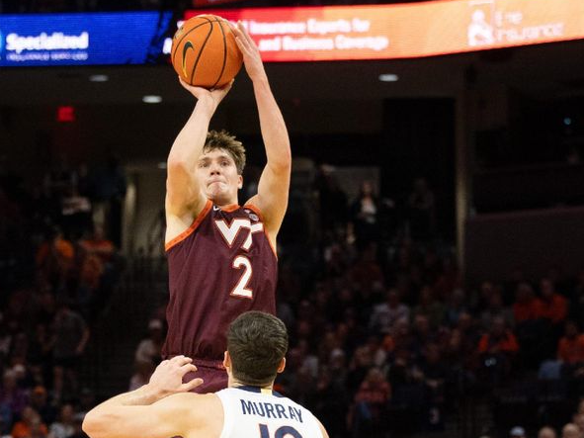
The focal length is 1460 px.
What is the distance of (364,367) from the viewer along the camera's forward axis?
18.2 m

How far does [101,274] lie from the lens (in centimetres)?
2219

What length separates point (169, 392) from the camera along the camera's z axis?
17.6 ft

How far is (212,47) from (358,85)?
1769 cm

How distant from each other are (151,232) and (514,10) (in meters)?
10.2

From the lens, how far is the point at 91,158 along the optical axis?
28.5m

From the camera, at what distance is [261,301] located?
261 inches

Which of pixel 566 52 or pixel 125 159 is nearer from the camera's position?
pixel 566 52

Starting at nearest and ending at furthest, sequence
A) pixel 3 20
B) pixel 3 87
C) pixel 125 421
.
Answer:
1. pixel 125 421
2. pixel 3 20
3. pixel 3 87

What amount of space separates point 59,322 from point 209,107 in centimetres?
1446

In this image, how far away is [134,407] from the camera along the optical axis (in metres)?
5.31

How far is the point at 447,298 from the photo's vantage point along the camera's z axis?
20742mm

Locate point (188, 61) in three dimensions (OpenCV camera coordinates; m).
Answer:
(-0.47, -0.71, 6.62)

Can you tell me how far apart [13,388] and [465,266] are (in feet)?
28.8

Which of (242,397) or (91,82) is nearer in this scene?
(242,397)

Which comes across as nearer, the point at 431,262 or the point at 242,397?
the point at 242,397

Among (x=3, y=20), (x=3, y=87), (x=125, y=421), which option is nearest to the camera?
(x=125, y=421)

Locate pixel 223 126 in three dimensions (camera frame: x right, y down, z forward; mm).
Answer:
(-1272, -1733, 27201)

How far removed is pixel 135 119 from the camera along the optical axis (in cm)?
2836

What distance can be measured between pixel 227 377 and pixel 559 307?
43.8ft

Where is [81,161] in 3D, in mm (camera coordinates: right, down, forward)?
(-4082, -1112, 28197)

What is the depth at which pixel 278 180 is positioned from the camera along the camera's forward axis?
682 cm

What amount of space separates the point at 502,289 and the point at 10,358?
7.29m
